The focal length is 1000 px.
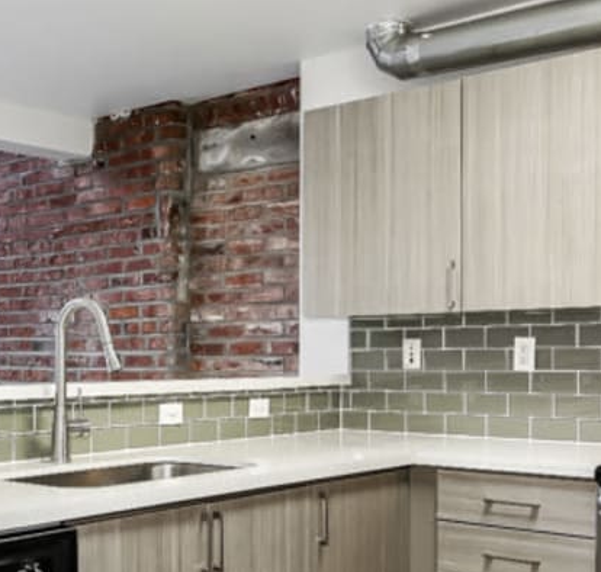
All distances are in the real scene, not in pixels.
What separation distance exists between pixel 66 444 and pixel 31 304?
2.99 meters

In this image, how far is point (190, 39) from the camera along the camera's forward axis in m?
4.01

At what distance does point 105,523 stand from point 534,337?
180 cm

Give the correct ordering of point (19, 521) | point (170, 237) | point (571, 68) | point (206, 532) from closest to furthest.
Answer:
point (19, 521) < point (206, 532) < point (571, 68) < point (170, 237)

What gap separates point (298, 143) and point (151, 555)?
8.51ft

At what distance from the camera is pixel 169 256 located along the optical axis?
485cm

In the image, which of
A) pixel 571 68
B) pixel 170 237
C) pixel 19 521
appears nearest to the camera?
pixel 19 521

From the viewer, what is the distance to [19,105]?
503 cm

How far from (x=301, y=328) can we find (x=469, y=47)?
137cm

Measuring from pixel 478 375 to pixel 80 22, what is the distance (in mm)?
1961

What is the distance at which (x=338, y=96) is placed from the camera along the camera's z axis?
4.10m

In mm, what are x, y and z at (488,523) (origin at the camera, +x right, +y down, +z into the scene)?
(544, 688, 2857)

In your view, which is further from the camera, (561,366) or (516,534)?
(561,366)

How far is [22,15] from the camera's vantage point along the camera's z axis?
374 cm

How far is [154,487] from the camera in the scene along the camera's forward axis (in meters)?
2.24

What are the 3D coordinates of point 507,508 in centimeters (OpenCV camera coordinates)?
(59, 64, 282)

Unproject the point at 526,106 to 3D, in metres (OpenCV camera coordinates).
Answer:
(0.70, -0.55, 3.15)

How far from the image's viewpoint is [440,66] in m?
3.53

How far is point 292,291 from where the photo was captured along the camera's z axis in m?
4.43

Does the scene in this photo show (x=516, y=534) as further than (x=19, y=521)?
Yes

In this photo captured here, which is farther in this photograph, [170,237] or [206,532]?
[170,237]

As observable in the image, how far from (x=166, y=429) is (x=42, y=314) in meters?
2.59

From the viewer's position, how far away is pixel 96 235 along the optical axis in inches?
205
